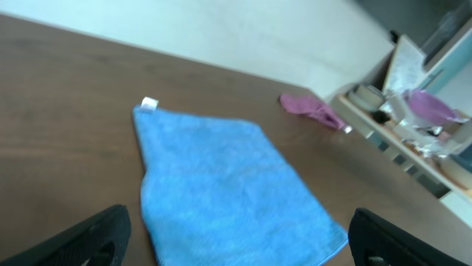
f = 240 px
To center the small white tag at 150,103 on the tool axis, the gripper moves 14.4 cm left and 5.5 cm down.
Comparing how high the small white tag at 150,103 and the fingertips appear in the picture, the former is higher.
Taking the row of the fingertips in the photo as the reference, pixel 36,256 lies below it.
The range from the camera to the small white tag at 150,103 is 39.1 cm.
